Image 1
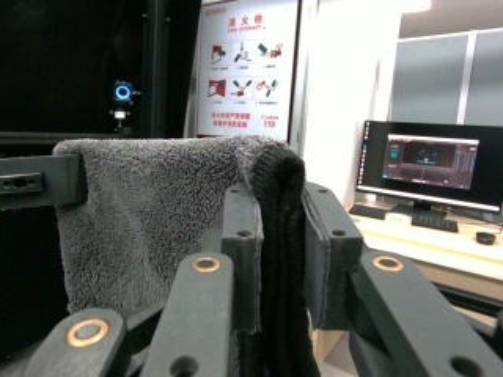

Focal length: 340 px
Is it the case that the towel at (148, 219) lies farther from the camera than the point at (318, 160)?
No.
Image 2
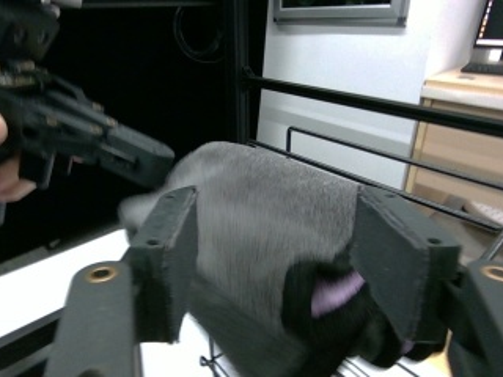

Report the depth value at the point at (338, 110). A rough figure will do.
5 feet.
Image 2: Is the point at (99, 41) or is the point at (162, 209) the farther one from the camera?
The point at (99, 41).
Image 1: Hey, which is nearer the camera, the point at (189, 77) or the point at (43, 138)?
The point at (43, 138).
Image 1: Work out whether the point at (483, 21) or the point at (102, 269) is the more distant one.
The point at (483, 21).
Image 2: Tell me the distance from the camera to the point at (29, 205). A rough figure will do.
4 feet.
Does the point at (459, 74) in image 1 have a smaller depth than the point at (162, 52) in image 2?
No.
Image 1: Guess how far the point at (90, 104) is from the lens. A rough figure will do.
4 feet.
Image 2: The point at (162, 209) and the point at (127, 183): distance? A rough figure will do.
5 feet.
